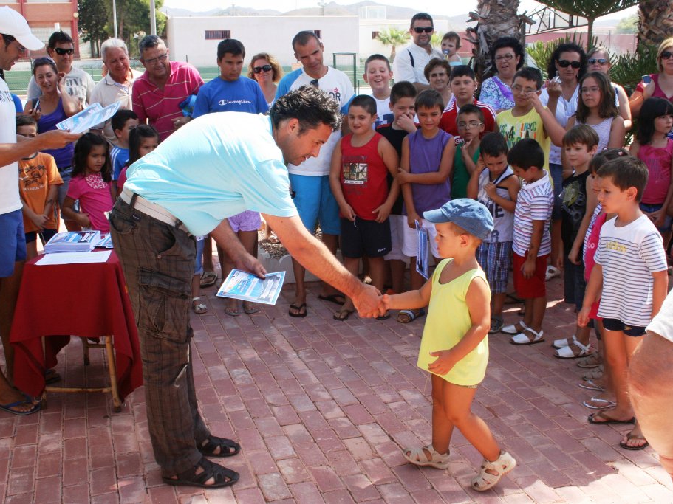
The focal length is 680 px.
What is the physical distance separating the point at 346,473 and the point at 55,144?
8.27 feet

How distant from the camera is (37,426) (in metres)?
4.14

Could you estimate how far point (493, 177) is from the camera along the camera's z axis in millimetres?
5484

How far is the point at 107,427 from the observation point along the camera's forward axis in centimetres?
413

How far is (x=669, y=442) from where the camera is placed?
1738 millimetres

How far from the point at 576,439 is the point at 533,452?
12.6 inches

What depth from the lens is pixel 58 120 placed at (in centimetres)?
650

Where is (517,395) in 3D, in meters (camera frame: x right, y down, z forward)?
(1.18, 0.94, 4.47)

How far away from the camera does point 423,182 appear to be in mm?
5831

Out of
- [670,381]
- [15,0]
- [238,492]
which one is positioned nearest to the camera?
[670,381]

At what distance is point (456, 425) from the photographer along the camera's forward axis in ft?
11.1

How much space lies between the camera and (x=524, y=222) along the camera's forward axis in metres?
5.22

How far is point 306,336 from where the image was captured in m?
5.56

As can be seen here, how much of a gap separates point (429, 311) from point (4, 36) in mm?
2989

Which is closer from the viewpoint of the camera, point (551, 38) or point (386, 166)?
point (386, 166)

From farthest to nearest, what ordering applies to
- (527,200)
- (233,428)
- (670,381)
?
(527,200)
(233,428)
(670,381)

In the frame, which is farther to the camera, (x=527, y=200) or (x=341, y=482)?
(x=527, y=200)

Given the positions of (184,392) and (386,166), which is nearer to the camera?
(184,392)

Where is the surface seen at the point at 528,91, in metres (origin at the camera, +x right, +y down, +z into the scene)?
(1.64, -1.38, 5.88)

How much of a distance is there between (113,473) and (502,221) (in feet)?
11.3

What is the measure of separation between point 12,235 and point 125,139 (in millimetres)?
2212

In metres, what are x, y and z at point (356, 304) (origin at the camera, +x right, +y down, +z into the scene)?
(0.10, 0.26, 3.38)

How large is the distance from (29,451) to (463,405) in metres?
2.44
